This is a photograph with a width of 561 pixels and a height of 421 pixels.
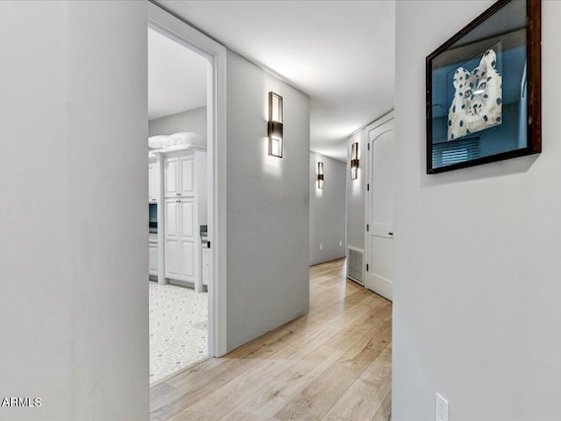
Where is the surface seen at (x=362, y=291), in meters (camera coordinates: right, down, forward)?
(1.19, 1.18, 4.53)

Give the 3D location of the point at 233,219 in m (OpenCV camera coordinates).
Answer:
(-0.39, 0.07, 2.61)

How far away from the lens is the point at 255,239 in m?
2.83

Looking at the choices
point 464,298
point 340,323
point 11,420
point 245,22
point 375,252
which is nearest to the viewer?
point 11,420

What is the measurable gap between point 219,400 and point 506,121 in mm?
1996

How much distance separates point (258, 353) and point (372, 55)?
8.75 feet

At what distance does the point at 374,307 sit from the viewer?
373cm

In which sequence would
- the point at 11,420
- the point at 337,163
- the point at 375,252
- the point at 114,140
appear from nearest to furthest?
the point at 11,420 < the point at 114,140 < the point at 375,252 < the point at 337,163

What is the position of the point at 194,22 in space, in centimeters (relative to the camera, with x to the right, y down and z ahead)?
(-61, -133, 223)

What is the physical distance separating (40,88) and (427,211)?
1.34 m

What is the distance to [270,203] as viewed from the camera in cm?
303

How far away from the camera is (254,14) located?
6.92 ft

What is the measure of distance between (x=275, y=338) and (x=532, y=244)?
2.35 meters

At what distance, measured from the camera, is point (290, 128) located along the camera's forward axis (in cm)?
332

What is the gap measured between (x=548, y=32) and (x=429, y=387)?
129cm

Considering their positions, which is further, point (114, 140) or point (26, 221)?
point (114, 140)

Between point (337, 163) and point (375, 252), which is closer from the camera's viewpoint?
point (375, 252)

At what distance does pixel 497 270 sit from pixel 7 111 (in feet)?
4.46

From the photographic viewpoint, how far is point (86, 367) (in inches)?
31.4

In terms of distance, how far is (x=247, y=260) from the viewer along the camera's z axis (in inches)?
108

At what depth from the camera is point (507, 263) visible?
3.07ft

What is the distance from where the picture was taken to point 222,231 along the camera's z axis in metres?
2.51
